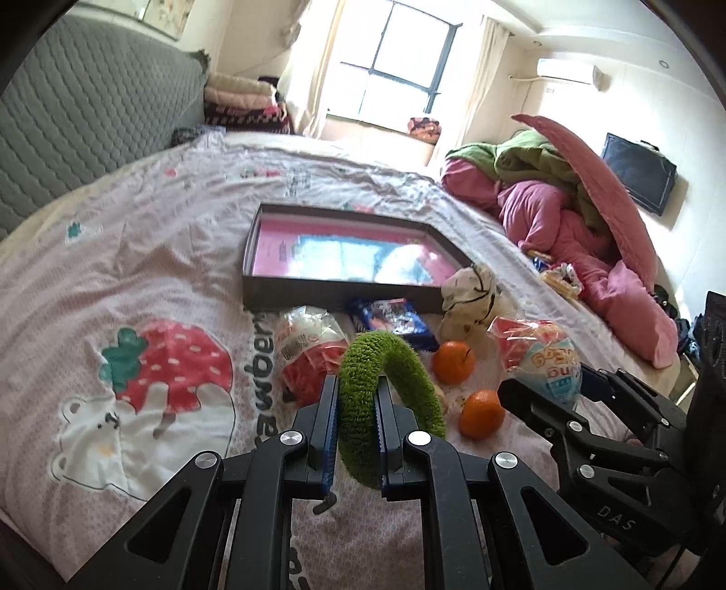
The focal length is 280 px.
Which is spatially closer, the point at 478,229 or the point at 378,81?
the point at 478,229

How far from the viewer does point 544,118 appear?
611 millimetres

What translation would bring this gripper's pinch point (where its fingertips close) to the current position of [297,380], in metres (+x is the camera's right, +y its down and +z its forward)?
(-0.038, 0.008, 0.038)

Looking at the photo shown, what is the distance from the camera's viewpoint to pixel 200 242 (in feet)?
1.030

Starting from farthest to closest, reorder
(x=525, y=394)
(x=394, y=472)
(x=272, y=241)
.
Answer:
(x=272, y=241) → (x=525, y=394) → (x=394, y=472)

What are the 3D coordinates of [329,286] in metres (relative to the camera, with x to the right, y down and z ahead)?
(-0.027, -0.023, 0.255)

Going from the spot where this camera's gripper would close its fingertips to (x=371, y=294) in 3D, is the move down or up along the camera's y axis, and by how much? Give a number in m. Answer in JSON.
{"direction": "up", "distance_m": 0.051}

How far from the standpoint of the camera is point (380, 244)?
0.427 m

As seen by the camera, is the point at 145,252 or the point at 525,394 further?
the point at 145,252

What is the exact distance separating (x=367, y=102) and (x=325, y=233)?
349.6 cm

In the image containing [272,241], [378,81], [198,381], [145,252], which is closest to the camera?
[198,381]

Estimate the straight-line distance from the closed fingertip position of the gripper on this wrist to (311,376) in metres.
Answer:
0.046

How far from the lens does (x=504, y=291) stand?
41.7 cm

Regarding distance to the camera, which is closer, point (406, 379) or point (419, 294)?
point (406, 379)

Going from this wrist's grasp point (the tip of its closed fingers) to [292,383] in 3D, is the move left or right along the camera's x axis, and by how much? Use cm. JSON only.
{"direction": "left", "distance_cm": 4.2}

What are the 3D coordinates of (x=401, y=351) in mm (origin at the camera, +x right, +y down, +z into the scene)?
(21, 19, 133)

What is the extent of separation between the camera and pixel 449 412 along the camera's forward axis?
21.0 centimetres

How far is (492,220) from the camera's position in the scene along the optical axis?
882 millimetres

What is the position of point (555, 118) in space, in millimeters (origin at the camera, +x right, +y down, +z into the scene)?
(2096, -2050, 1878)

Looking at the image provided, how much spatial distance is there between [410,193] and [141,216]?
27.56 inches

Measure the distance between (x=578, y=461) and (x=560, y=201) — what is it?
0.856m

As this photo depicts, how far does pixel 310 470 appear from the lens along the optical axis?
0.216 ft

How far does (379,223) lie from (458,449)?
39.0 centimetres

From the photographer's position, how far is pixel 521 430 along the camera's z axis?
0.658ft

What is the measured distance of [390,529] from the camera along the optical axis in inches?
5.02

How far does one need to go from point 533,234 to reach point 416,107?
133.44 inches

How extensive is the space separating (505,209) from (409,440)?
0.951 metres
